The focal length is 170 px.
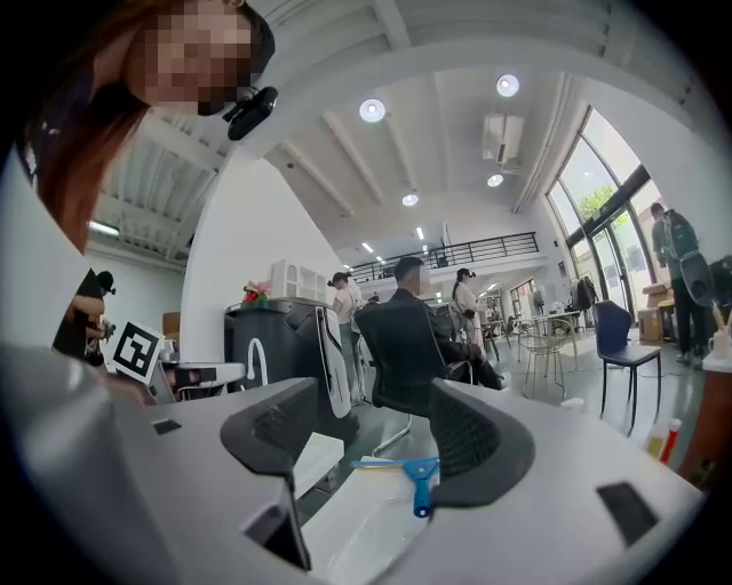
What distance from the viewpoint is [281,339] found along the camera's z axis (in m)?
0.849

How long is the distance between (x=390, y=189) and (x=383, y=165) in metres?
1.103

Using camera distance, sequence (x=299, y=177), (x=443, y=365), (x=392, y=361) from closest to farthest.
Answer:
(x=443, y=365), (x=392, y=361), (x=299, y=177)

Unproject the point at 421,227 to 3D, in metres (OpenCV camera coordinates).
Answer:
(2.015, -2.600, 6.414)

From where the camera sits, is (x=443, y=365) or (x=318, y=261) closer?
(x=443, y=365)

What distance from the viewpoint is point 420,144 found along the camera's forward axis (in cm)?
422.0

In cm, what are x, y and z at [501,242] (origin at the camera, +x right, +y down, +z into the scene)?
(479.4, -187.2, 530.3)

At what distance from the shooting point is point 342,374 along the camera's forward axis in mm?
1200

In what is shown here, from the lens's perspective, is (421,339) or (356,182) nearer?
(421,339)

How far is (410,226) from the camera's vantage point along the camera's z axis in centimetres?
645.6

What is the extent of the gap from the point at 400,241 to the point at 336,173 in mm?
3546

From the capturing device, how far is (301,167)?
4.621 m

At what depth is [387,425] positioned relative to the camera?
4.311ft

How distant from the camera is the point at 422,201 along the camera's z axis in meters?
6.177

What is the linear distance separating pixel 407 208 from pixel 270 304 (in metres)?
6.823

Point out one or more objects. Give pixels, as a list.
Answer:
- squeegee (422, 475)

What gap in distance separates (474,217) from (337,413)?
7.204m

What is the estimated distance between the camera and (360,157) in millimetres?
4841
